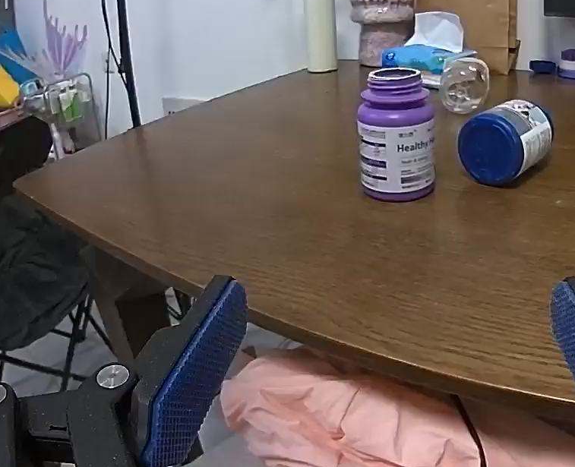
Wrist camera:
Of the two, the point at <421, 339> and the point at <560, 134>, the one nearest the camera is the point at <421, 339>.
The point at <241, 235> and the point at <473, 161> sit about twenty centimetres from each other.
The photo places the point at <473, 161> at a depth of thirty-seven centimetres.
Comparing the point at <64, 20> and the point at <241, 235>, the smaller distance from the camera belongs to the point at <241, 235>.
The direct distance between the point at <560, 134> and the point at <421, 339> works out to thirty-six centimetres.
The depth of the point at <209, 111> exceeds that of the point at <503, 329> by forty-seven centimetres.
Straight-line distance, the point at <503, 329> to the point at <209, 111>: fifty-eight centimetres.
